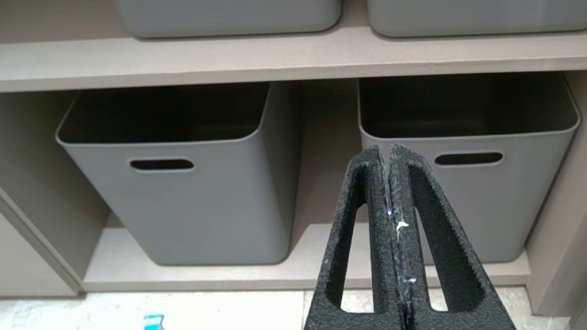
Weighing pixel column 281, row 23 against pixel column 222, row 199 for camera distance, the nearer is pixel column 281, row 23.
Along the camera's viewing axis, pixel column 204, row 33 is 532mm out.
From where the picture was taken, pixel column 40, row 242 is about 748mm away.
